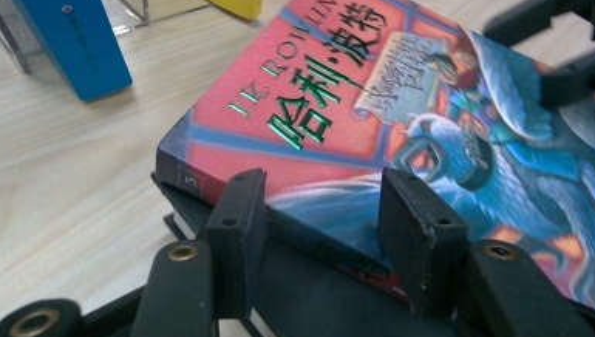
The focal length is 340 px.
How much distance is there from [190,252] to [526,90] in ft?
0.630

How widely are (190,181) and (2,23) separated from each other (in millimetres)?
130

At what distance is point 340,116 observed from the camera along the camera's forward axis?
139 millimetres

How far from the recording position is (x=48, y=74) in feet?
0.608

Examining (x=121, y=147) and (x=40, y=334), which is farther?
(x=121, y=147)

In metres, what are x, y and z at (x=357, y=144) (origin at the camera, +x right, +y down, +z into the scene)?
(0.024, -0.009, 0.133)

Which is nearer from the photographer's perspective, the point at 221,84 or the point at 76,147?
the point at 221,84

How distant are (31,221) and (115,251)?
0.123 feet

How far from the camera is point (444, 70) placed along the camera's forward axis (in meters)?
0.173

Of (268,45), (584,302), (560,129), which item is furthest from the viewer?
(560,129)

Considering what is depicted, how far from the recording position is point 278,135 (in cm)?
11.0

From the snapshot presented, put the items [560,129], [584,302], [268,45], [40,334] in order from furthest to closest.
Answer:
[560,129]
[268,45]
[584,302]
[40,334]

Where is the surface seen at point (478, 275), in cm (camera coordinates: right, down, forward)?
(3.2, 1.9, 6.0)

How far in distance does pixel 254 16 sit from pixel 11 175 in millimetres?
183

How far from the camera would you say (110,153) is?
0.168 m

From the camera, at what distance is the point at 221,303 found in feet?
0.231

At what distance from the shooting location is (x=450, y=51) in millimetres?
184

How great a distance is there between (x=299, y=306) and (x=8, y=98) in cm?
18.3

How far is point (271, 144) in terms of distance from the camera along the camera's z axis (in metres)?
0.106

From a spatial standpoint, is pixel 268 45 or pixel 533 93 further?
pixel 533 93

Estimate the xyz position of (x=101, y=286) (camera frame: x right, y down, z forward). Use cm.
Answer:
(-8.0, 4.8, 13.4)

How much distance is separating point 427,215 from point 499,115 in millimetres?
122

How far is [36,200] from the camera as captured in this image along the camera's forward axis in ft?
0.478
